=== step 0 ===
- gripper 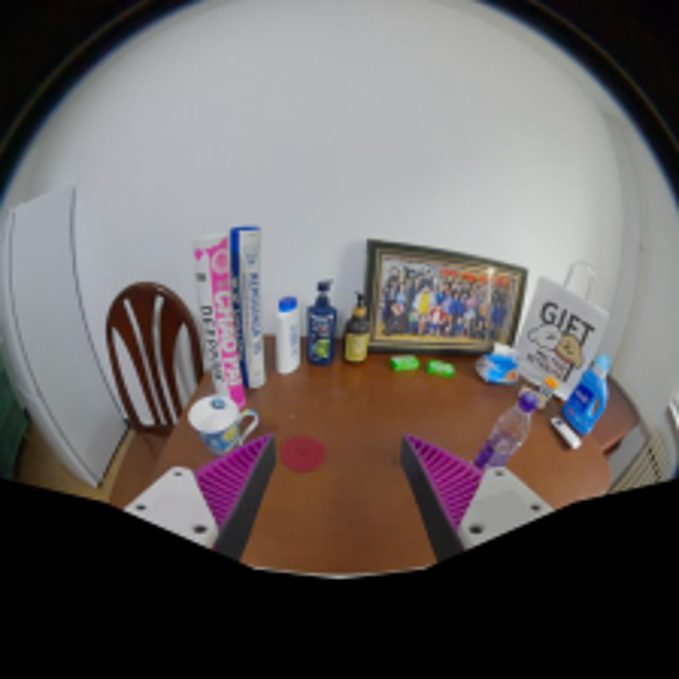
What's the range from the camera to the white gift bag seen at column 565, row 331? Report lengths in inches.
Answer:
24.4 inches.
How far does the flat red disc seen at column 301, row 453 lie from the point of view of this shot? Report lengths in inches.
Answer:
19.2 inches.
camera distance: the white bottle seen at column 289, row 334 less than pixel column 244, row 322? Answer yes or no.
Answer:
No.
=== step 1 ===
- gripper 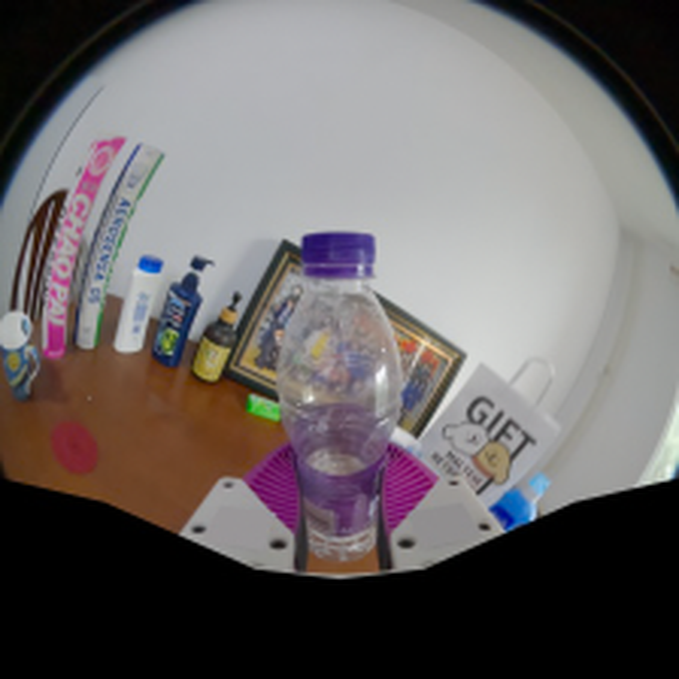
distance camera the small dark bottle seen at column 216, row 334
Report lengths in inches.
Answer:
19.2 inches.
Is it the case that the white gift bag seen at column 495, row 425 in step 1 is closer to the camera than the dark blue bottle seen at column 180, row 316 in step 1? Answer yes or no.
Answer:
No.
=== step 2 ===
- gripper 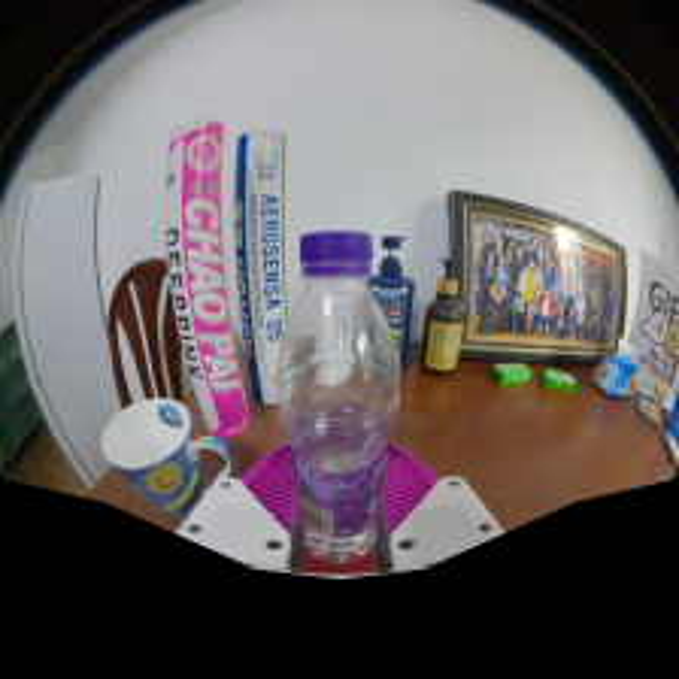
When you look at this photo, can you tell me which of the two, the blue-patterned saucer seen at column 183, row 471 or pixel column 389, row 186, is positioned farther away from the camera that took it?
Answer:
Pixel column 389, row 186.
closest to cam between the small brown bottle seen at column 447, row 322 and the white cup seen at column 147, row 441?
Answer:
The white cup.
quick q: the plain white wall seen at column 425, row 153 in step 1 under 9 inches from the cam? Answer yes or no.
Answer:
No.
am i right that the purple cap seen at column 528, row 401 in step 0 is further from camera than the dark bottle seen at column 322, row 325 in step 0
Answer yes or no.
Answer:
No.
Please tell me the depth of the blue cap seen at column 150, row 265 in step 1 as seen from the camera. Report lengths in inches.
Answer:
15.0 inches.
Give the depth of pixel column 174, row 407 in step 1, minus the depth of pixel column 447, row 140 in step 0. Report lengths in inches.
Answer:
-8.6 inches.
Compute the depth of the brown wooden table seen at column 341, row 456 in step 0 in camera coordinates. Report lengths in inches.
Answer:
19.4 inches.
